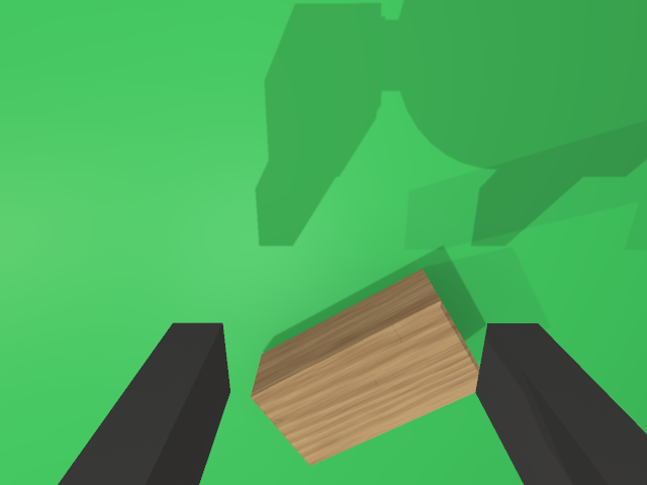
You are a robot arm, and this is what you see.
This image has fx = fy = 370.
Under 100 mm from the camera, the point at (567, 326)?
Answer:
No.
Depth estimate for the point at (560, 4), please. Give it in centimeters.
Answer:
12.3 cm.
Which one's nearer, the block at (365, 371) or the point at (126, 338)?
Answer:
The block at (365, 371).
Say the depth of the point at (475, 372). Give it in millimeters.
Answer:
139 mm.
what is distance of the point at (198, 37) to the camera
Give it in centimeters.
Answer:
12.7 cm.
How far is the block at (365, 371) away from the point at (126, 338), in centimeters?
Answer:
11.2 cm.
